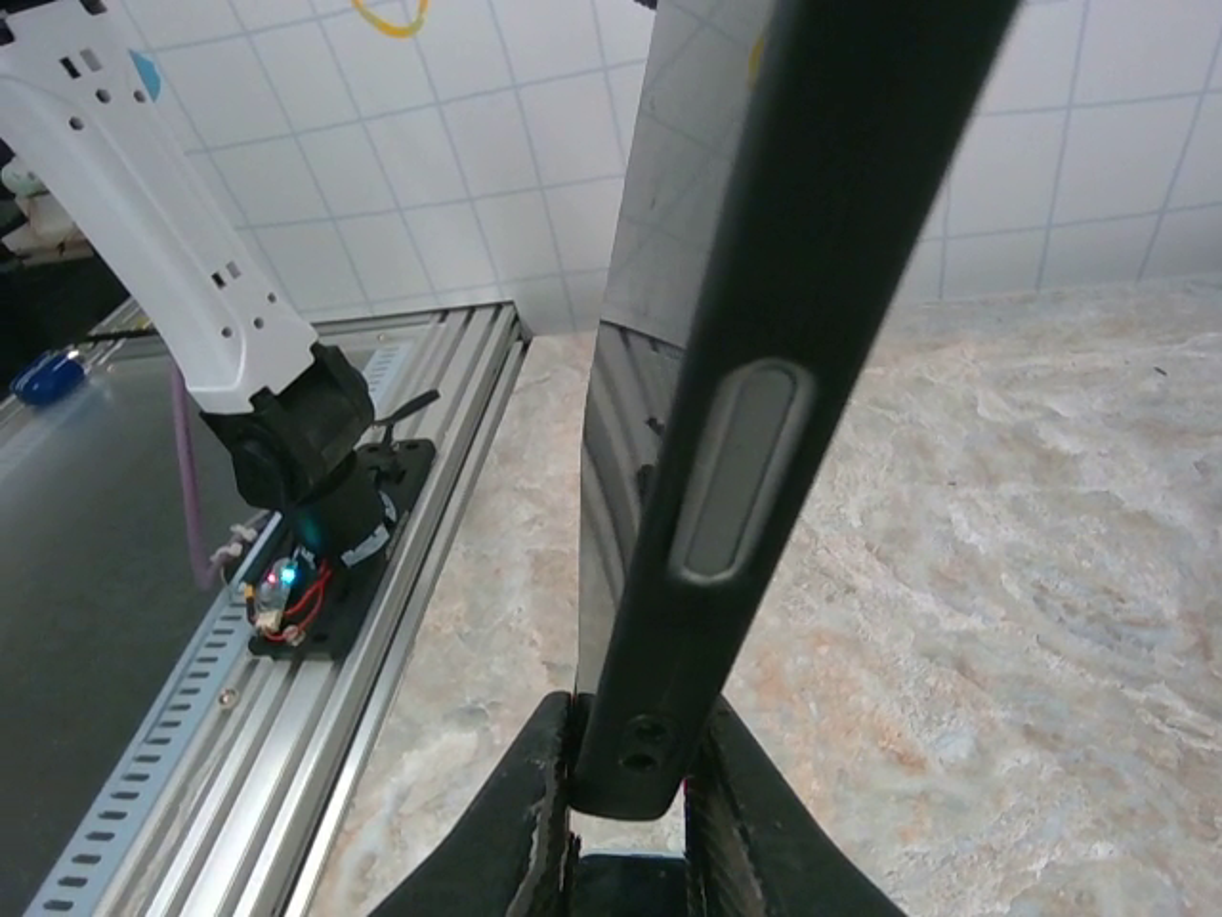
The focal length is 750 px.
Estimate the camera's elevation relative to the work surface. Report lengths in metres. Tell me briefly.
The lens's height over the work surface is 0.36 m.
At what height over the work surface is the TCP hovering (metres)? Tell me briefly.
The tool tip's height over the work surface is 0.27 m.
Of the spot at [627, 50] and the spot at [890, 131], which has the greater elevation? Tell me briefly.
The one that's higher is the spot at [890, 131].
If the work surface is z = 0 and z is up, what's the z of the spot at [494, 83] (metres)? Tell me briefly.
Measured up from the work surface, the spot at [494, 83] is at 0.21 m.
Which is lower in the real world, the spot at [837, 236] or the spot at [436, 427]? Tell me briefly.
The one that's lower is the spot at [436, 427].
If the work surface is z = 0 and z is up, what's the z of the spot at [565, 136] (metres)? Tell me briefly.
The spot at [565, 136] is 0.16 m above the work surface.
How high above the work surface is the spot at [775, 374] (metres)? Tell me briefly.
Measured up from the work surface, the spot at [775, 374] is at 0.33 m.
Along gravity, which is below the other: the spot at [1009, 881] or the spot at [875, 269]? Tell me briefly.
The one that's lower is the spot at [1009, 881].
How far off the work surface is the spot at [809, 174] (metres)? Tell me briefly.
Relative to the work surface, the height of the spot at [809, 174] is 0.34 m.
